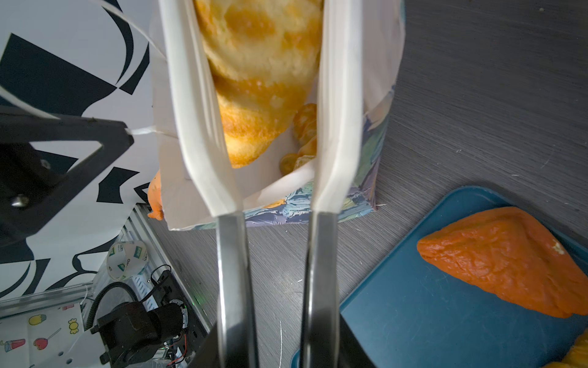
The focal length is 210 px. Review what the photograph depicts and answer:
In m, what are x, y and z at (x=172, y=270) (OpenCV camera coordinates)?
(-0.256, 0.185, 0.490)

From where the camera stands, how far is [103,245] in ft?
1.942

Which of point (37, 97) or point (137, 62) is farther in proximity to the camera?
point (137, 62)

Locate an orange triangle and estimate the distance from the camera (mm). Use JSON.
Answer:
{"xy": [509, 254], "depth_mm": 210}

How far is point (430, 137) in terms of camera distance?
0.296 meters

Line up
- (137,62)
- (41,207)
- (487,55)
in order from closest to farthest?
(41,207), (487,55), (137,62)

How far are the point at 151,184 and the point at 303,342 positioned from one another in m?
0.496

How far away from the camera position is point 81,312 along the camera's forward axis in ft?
2.046

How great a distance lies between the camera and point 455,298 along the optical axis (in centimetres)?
25.7

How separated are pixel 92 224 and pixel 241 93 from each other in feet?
2.148

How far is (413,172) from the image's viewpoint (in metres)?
0.300

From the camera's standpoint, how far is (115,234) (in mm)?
600

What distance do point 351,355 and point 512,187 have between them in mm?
328

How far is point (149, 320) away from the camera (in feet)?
1.211

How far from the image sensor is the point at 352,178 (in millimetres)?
66

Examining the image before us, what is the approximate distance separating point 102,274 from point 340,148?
0.813m

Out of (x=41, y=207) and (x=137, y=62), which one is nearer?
(x=41, y=207)

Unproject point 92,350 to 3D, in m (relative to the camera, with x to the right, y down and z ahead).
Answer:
(-0.276, 0.225, 0.301)
